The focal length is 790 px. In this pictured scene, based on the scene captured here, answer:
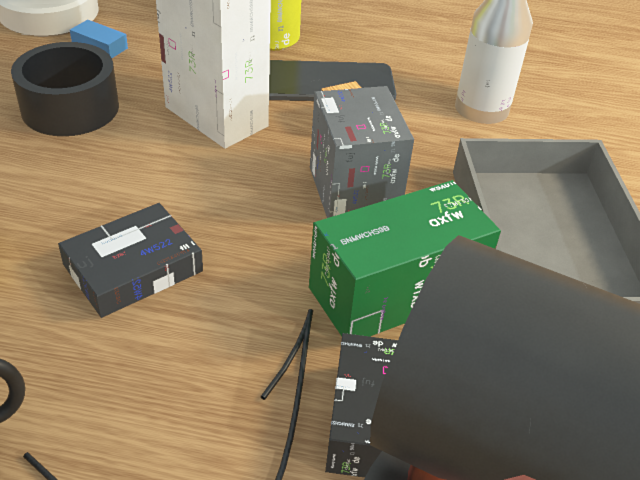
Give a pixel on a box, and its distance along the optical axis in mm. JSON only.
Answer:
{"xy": [130, 258], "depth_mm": 617}

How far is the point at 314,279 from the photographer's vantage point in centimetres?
62.3

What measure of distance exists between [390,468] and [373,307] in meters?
0.28

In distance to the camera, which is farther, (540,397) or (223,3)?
(223,3)

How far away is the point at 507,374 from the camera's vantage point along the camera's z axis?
9.48 inches

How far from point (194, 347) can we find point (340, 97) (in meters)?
0.25

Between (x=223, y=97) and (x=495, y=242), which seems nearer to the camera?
(x=495, y=242)

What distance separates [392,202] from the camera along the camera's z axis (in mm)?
612

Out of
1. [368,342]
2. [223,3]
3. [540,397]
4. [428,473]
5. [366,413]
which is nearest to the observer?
[540,397]

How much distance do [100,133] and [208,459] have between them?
38.1 centimetres

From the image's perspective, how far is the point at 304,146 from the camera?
77.8cm

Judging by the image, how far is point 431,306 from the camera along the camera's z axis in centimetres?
25.3

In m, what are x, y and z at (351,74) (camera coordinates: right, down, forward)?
(0.034, -0.181, 0.864)

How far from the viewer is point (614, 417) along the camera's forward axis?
23.1 cm

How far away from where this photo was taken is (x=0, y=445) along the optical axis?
0.52 meters

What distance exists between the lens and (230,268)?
651mm

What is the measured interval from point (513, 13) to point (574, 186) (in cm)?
17.4

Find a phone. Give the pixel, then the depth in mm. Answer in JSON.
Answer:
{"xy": [323, 74], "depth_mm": 860}

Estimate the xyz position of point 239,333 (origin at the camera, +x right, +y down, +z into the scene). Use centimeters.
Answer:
(-6.1, 7.1, 60.2)
